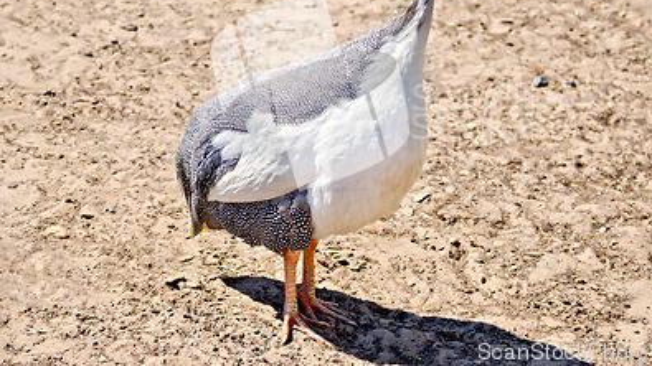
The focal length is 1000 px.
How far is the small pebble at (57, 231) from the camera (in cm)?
428.1
